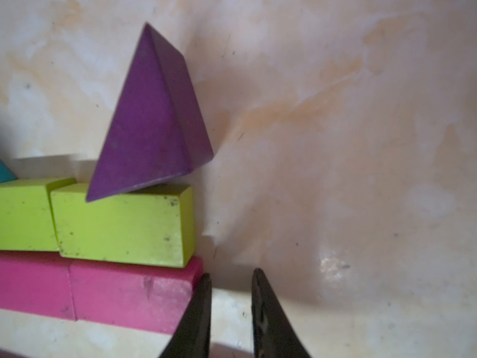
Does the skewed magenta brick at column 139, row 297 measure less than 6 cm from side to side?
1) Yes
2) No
1) Yes
